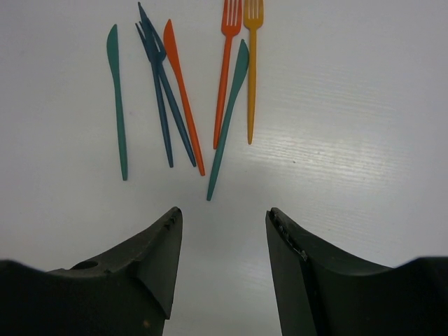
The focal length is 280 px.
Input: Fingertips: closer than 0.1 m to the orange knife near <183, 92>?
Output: No.
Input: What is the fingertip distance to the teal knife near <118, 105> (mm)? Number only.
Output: 243
